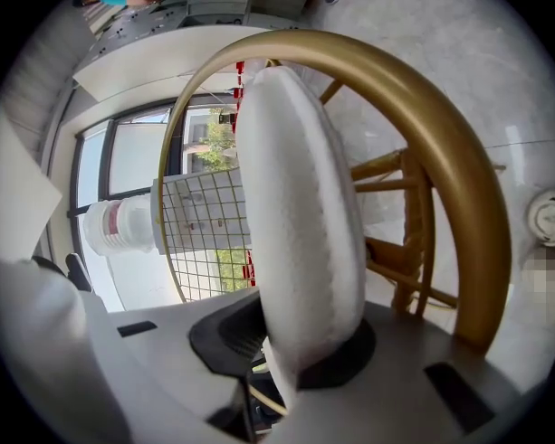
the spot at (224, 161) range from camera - 1.144 m.
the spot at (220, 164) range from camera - 1.136 m.
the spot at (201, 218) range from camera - 0.453 m.
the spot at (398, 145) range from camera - 0.314 m.
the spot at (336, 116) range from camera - 0.540 m.
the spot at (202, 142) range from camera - 1.064 m.
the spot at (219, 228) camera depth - 0.475 m.
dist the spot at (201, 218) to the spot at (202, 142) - 1.028 m.
